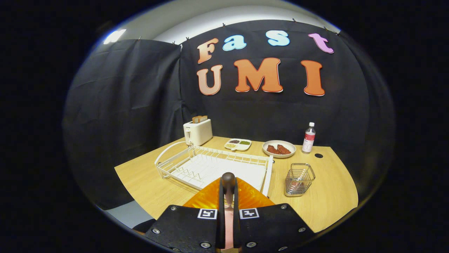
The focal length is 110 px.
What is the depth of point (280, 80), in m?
0.63
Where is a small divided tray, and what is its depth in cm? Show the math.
Location: (236, 144)
Opposite edges: (225, 144), (250, 145)
Apparent span = √((250 − 225)² + (145 − 144)²) = 25 px
Physical span ≈ 15.0 cm
Depth = focal length × physical span ÷ apparent span = 110 × 15.0 ÷ 25 = 66.0 cm
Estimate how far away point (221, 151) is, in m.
0.47
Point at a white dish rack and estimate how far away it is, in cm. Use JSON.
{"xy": [200, 163], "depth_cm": 47.8}
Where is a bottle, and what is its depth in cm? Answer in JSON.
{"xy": [309, 138], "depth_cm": 49.3}
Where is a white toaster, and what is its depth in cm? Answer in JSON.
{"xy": [197, 130], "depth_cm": 64.9}
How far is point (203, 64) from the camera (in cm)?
84.4
